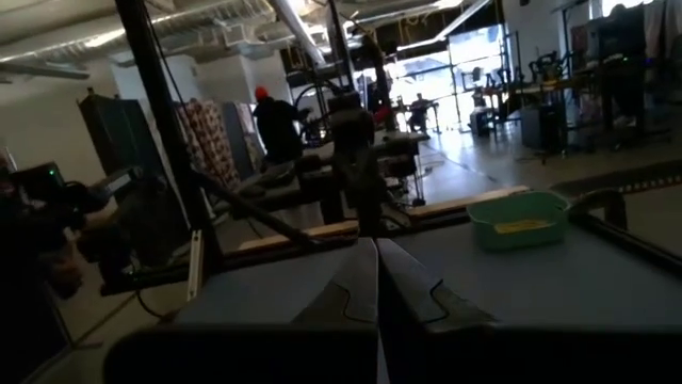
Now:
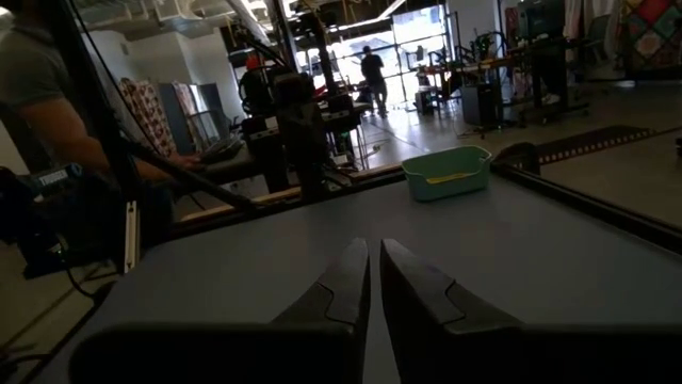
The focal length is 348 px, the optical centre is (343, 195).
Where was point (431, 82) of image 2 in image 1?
[487, 103]
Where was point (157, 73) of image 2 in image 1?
[221, 92]
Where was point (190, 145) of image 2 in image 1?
[246, 160]
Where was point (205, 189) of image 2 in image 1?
[264, 221]
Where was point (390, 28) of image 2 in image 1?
[446, 48]
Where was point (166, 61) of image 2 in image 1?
[230, 82]
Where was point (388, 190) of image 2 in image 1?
[450, 233]
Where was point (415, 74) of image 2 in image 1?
[470, 94]
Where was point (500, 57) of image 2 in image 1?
[565, 77]
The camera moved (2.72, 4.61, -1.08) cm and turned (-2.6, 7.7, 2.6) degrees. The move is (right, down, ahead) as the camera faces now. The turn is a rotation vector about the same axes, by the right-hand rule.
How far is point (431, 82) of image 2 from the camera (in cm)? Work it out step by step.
Match in image 1: (487, 103)
Lens distortion: small
Without the rotation = (487, 103) rotated by (2.6, -7.7, -2.6) degrees = (432, 85)
Disparity in y = 85 - 82 = 3 px, too small to triangulate
Depth by eye ≈ 514.1 cm
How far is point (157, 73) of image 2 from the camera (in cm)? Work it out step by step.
Match in image 1: (221, 92)
Lens distortion: small
Without the rotation = (221, 92) rotated by (2.6, -7.7, -2.6) degrees = (158, 75)
Disparity in y = 75 - 73 = 2 px, too small to triangulate
Depth by eye ≈ 454.8 cm
